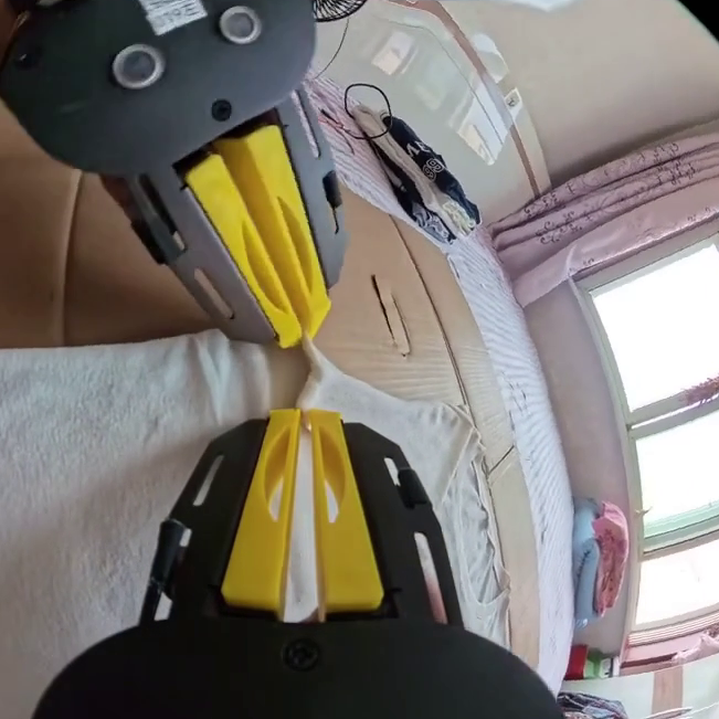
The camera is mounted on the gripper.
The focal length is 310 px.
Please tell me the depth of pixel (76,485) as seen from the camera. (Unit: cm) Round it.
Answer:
approximately 10 centimeters
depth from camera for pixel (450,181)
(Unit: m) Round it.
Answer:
approximately 0.83 meters
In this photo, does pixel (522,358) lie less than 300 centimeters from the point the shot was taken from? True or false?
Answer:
true
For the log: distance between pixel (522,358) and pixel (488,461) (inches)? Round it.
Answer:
approximately 46 inches
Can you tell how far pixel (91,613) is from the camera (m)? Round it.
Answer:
approximately 0.08 meters
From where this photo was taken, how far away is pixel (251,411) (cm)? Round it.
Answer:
approximately 21 centimeters
